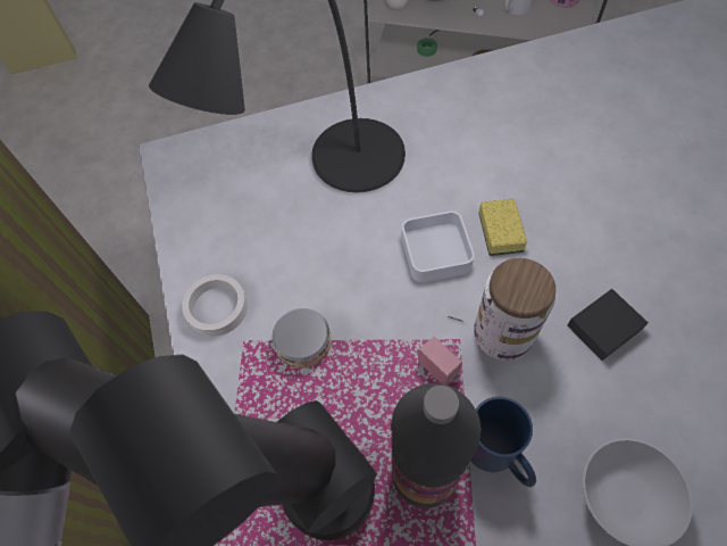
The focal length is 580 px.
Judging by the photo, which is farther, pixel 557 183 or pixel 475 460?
pixel 557 183

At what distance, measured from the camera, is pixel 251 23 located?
2.22 meters

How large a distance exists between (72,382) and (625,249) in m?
0.82

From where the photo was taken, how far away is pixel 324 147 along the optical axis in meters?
1.04

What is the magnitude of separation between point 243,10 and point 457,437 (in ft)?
7.11

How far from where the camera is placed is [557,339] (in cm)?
85.4

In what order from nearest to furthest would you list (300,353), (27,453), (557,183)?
1. (27,453)
2. (300,353)
3. (557,183)

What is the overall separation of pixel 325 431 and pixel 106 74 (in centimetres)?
197.1

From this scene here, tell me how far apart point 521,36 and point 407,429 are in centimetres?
131.5

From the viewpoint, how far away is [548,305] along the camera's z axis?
2.348 feet

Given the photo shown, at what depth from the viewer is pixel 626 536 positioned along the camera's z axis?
0.70 m

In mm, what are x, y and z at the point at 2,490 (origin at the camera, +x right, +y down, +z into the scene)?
(-271, 163, 432)

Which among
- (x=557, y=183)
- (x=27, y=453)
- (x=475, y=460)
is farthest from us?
(x=557, y=183)

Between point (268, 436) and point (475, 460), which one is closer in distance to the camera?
point (268, 436)

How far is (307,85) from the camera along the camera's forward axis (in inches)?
80.07

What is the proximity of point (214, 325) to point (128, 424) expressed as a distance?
527mm

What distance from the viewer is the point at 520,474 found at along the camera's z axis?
0.73 m

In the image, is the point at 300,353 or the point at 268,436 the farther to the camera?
the point at 300,353

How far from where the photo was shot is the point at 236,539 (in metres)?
0.74

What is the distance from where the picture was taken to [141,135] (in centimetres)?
194.9

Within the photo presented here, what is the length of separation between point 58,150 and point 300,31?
96.6cm

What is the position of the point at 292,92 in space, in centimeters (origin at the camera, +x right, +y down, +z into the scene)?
(-24.9, -63.2, 202.0)

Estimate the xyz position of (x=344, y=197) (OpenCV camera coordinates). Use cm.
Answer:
(-3.3, -13.2, 100.3)
